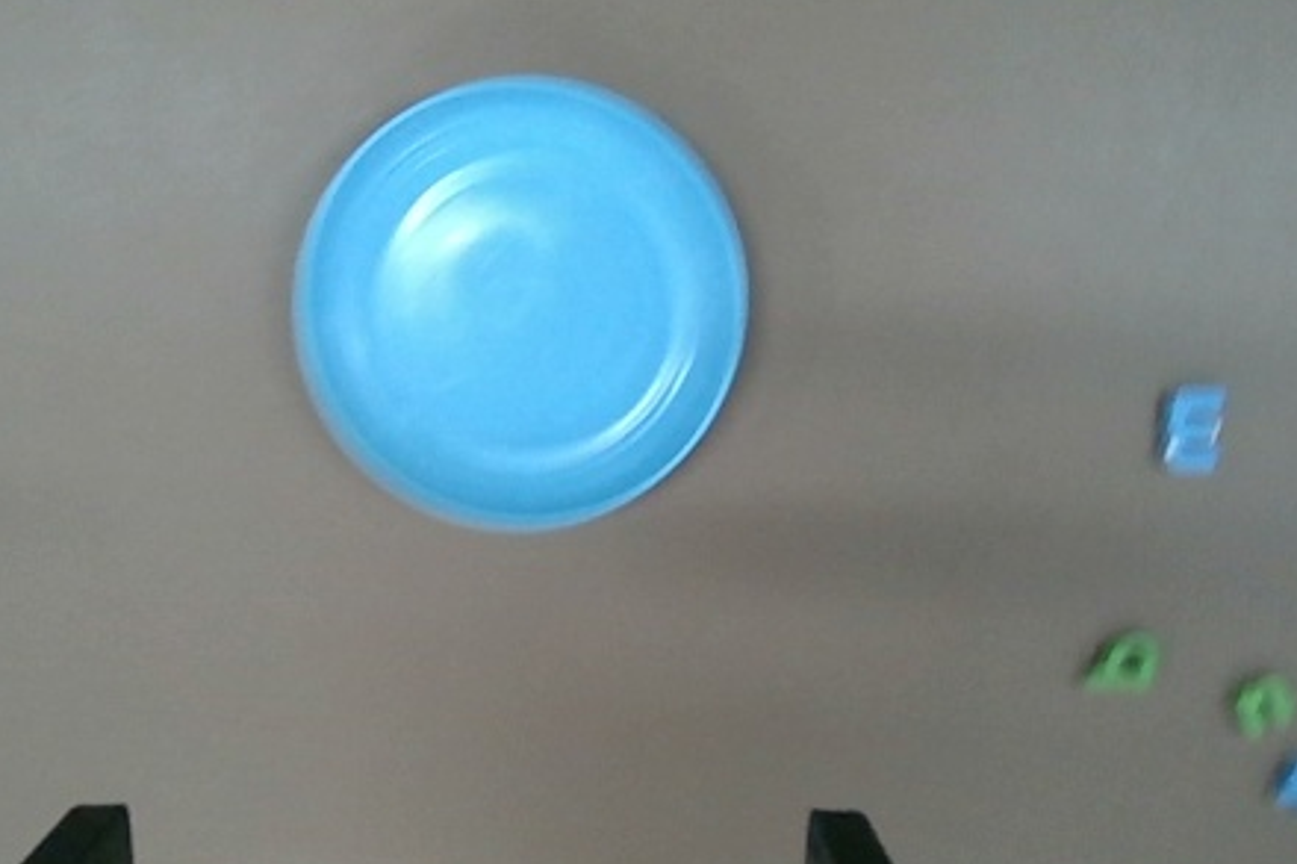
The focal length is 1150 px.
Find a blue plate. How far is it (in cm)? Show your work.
Location: (520, 281)
Edge pixels: (520, 78), (520, 529)
Span in the image = 529 - 78 = 451 px
Real span ~ 20.1 cm
Distance = focal length * real span / span in the image = 1150 * 20.1 / 451 = 51.3 cm
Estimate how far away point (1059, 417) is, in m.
0.540
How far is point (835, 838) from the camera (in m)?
0.141
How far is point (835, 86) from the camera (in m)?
0.514
